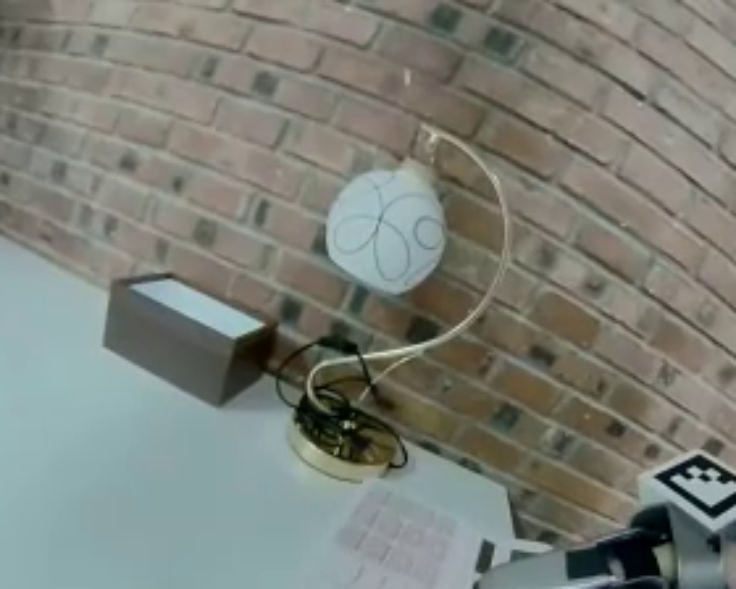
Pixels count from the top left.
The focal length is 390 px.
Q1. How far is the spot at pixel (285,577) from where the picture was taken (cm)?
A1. Roughly 28.7 cm.

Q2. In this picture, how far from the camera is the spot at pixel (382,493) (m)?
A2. Roughly 0.451 m.

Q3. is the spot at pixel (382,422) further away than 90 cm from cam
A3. Nope.

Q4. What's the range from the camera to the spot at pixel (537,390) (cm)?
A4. Roughly 55.2 cm.

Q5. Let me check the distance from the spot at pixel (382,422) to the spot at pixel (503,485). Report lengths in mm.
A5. Roughly 242 mm.

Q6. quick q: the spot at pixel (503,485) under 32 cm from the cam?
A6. Nope.

